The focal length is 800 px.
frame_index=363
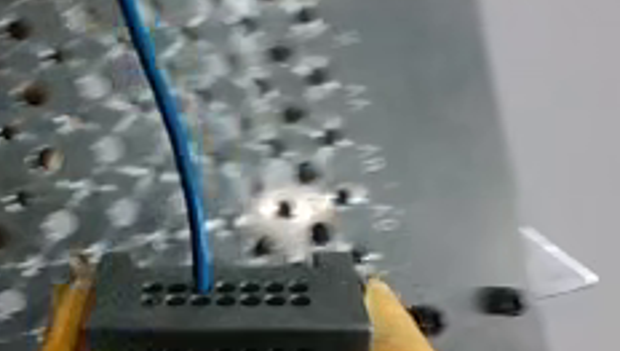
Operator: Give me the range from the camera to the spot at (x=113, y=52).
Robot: around 9.5 inches
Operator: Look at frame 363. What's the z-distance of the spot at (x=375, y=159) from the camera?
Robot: around 10.5 inches
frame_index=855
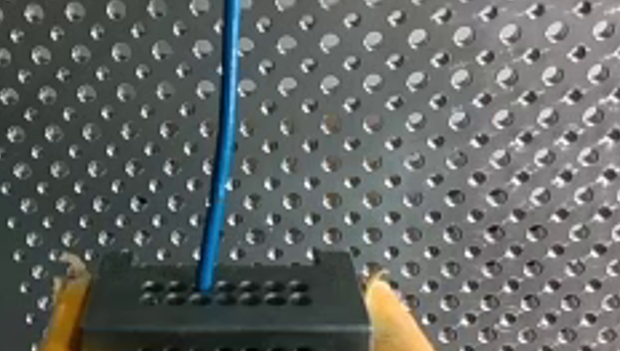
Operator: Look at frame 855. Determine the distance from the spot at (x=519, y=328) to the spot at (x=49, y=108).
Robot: around 10.7 inches
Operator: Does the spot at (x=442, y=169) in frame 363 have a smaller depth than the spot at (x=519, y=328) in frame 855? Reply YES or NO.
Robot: YES
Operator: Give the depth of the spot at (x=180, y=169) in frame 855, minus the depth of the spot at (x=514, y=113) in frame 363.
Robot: 4.6 inches
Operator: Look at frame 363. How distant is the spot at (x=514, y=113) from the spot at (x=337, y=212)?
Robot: around 2.9 inches
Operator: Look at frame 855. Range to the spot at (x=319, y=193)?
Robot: around 16.2 inches
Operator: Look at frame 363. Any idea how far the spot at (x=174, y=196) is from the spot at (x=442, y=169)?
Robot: around 3.6 inches
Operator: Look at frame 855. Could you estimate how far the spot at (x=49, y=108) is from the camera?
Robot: around 15.5 inches
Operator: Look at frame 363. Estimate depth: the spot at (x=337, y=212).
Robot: around 10.4 inches
